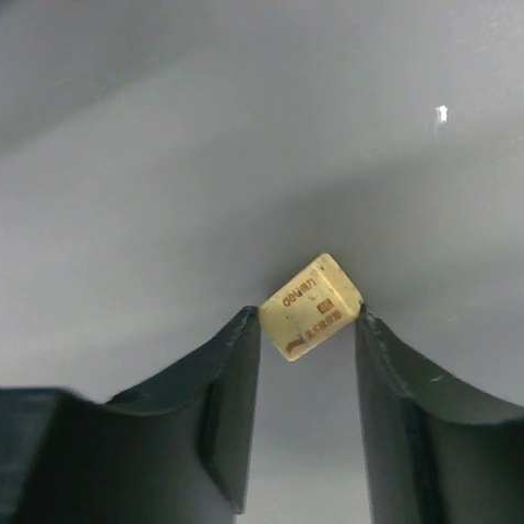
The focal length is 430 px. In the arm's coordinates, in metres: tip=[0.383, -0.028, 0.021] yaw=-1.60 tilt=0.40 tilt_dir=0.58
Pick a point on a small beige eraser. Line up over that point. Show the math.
Small beige eraser: pixel (319, 300)
Going straight down, the gripper lands at: (307, 317)
Offset right in the image ≈ 0.006 m
Offset up in the image ≈ 0.013 m
Image right, in the arm's axes = (cos(yaw), sin(yaw)) = (cos(-1.60), sin(-1.60)) = (-0.029, -1.000)
Image up, in the arm's axes = (-sin(yaw), cos(yaw)) = (1.000, -0.029)
Move = offset right × image right + offset up × image up = 0.006 × (-0.029, -1.000) + 0.013 × (1.000, -0.029) = (0.013, -0.006) m
Target = tip + move = (0.383, -0.028) + (0.013, -0.006) = (0.396, -0.034) m
Length of the move = √(0.013² + (-0.006)²) = 0.014 m
Lined up to begin with (within 0.02 m)? 0.014 < 0.02, so yes
